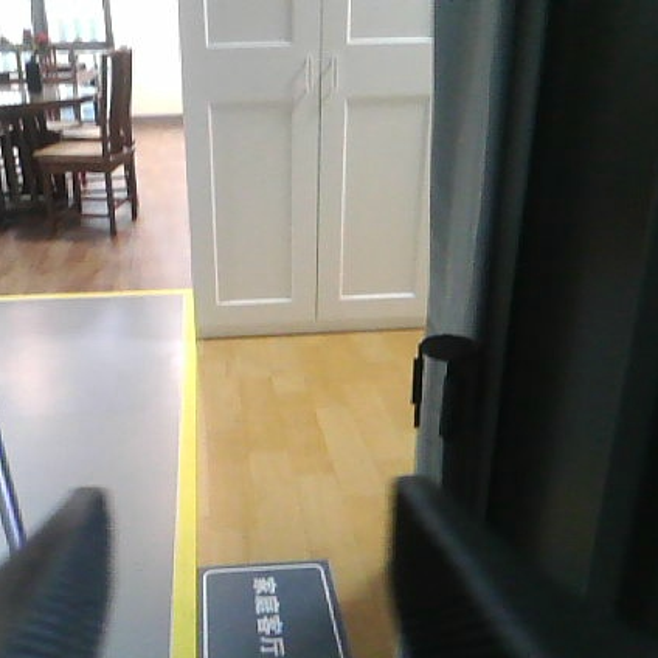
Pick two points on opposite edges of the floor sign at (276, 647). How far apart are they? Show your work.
Real size ≈ 29.5 cm
Endpoints: (198, 651), (345, 644)
Size in the image = √((345 - 198)² + (651 - 644)²) = 147 px
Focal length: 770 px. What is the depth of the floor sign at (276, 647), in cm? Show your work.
Depth = focal length · real size / size in the image = 770 · 29.5 / 147 = 154.5 cm
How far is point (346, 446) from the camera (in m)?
2.246
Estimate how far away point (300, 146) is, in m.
2.723
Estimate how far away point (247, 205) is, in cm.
281.1
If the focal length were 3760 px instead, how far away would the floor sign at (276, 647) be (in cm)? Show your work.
Depth = focal length · real size / size in the image = 3760 · 29.5 / 147 = 754.6 cm
